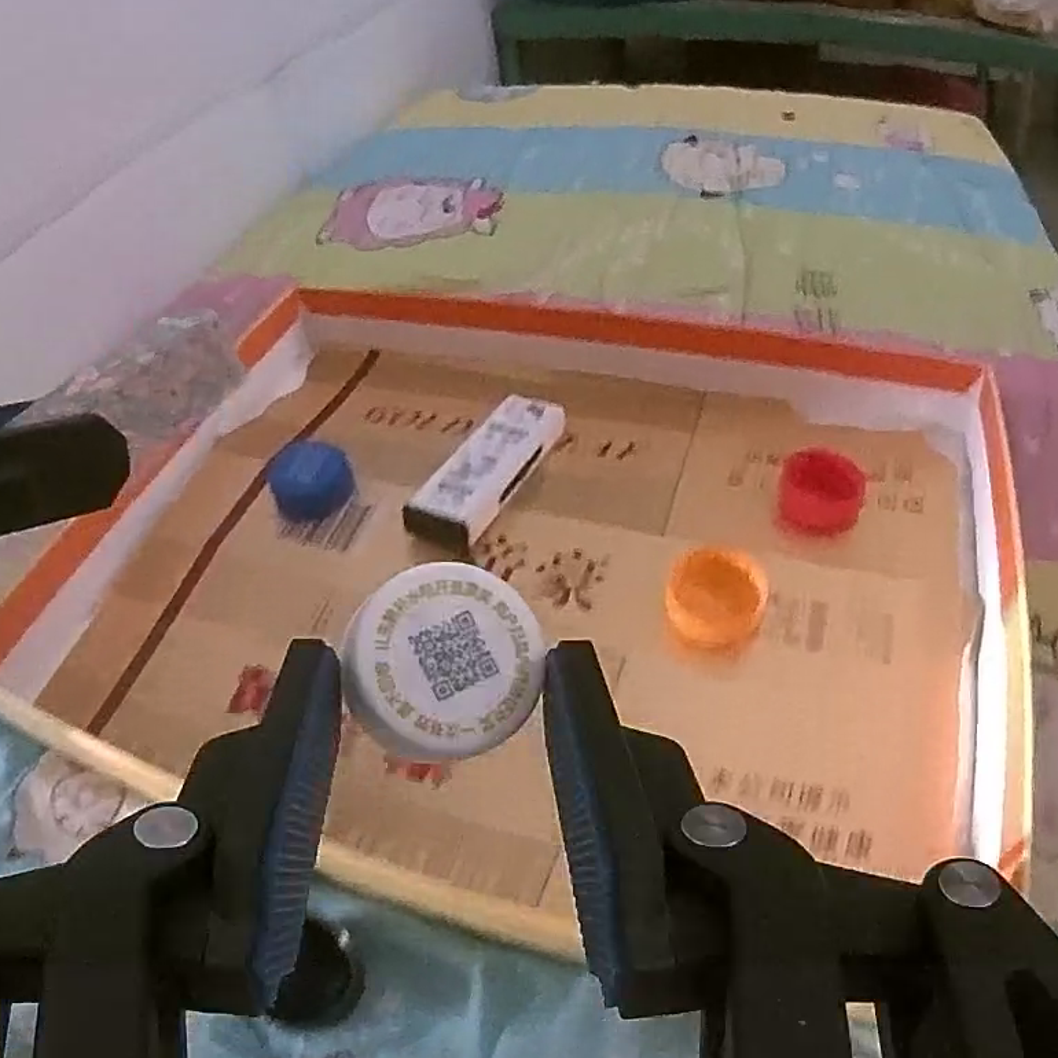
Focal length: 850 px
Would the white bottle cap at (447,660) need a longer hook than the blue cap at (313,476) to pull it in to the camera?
no

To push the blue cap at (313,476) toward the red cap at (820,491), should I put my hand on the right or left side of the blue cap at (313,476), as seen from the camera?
left

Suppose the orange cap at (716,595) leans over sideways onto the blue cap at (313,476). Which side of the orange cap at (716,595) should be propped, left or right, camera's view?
left

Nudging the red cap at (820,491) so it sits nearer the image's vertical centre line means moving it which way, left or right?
left

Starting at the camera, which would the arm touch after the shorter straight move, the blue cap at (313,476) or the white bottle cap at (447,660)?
the white bottle cap

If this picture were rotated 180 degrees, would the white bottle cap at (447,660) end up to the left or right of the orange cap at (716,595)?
right

